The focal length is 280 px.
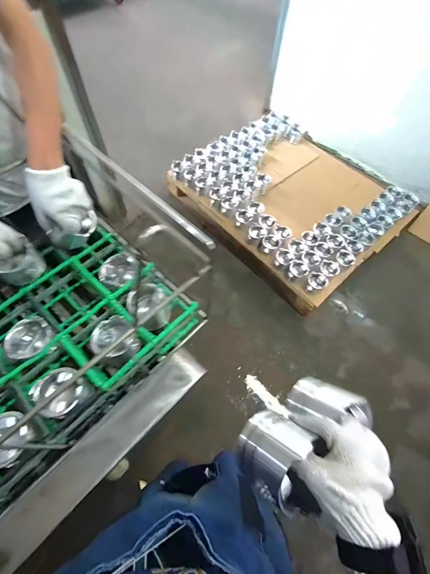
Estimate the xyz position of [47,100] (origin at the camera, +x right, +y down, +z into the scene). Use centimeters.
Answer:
(-31.9, -35.5, 53.3)

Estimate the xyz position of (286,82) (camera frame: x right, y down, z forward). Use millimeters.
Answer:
(525, -1504, 2051)

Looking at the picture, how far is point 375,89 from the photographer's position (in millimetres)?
1823

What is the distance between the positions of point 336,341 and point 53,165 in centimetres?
140.9

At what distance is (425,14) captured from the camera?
1.513m

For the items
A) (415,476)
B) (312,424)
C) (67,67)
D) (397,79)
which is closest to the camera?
(312,424)

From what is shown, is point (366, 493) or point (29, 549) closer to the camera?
point (366, 493)

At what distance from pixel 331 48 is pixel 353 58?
0.157 meters

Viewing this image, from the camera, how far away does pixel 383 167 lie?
6.413 feet

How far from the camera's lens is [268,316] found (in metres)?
1.523

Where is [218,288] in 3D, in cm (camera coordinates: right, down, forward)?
(1.7, 0.8, 147.8)

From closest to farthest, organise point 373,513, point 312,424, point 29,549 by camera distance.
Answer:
point 373,513 < point 312,424 < point 29,549

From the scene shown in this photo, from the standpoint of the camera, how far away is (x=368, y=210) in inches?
63.17

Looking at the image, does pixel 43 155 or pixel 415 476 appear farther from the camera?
pixel 415 476

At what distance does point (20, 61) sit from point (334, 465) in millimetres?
791

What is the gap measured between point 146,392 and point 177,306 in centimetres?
22.3

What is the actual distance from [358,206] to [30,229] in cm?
165.6

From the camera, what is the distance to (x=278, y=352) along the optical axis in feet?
4.603

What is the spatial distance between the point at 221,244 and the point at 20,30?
3.991ft

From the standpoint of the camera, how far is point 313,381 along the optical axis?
0.422m

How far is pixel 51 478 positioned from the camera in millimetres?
528

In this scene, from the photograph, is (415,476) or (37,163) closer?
(37,163)

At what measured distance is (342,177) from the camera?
5.836 ft
